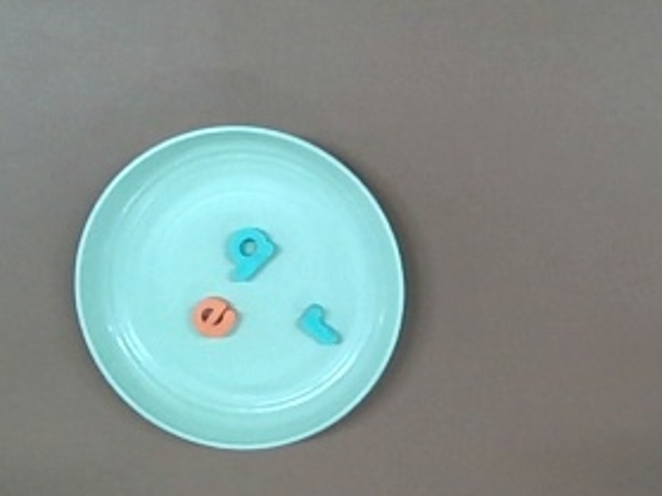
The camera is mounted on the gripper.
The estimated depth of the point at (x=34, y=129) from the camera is fifty-nine centimetres.
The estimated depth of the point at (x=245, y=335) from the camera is fifty-nine centimetres.
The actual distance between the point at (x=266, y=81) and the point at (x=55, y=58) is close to thirteen centimetres.
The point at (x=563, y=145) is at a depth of fifty-six centimetres.
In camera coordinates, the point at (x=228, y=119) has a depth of fifty-eight centimetres.
